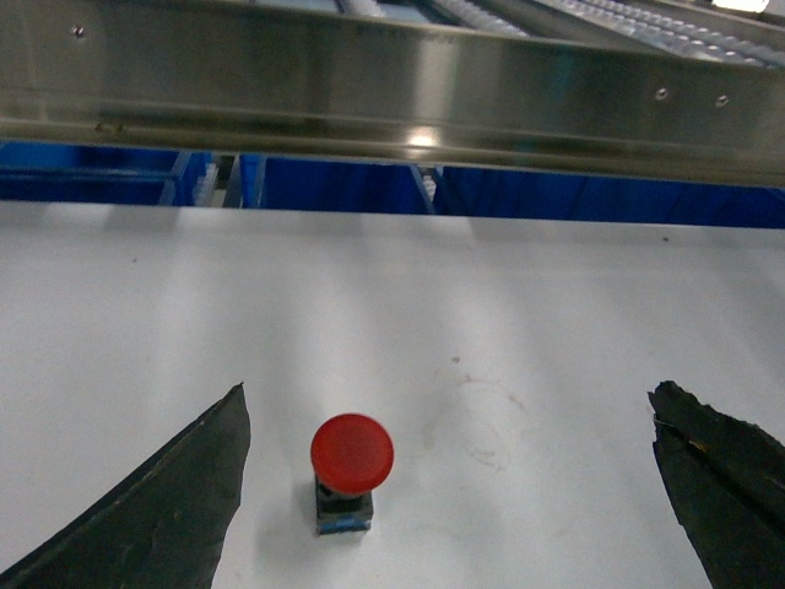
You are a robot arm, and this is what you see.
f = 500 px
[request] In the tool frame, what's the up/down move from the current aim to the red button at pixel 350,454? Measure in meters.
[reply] down 0.102 m
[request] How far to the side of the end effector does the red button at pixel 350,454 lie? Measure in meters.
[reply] left 0.032 m
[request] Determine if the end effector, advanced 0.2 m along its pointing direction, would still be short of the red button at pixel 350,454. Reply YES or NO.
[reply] NO
